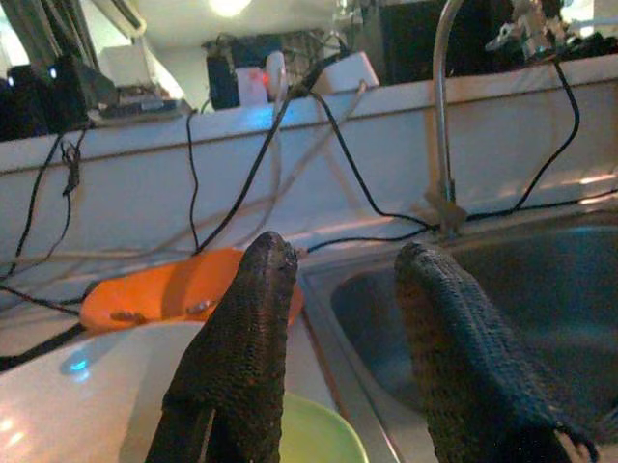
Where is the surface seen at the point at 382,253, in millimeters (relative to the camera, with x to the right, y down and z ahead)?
(104, 30, 567)

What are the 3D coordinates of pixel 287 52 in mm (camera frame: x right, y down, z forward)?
(-37, -275, 588)

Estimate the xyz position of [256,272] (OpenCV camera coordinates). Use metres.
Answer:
(-0.011, 0.008, 0.081)

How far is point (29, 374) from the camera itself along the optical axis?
237 millimetres

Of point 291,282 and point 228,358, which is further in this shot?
point 291,282

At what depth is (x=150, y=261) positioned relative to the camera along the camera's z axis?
0.568m

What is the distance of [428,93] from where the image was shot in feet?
1.869

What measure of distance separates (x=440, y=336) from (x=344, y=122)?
539 mm

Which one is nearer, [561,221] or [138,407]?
[138,407]

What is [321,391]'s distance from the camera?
290 mm

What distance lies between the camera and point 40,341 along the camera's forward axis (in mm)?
449

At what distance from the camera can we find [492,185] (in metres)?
0.656

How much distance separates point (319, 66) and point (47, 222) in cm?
44.2

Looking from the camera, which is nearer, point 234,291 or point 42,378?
point 234,291

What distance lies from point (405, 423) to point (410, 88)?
1.541ft

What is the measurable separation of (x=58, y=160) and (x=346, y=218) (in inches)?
16.35

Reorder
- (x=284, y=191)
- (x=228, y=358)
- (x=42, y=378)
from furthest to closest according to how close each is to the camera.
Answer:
(x=284, y=191)
(x=42, y=378)
(x=228, y=358)

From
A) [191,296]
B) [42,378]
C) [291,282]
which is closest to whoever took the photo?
[291,282]

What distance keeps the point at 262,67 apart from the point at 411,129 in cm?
25.0

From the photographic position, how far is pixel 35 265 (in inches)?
21.38

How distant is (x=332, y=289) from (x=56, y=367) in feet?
1.005

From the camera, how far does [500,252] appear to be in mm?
564

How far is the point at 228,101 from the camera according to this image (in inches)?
23.72
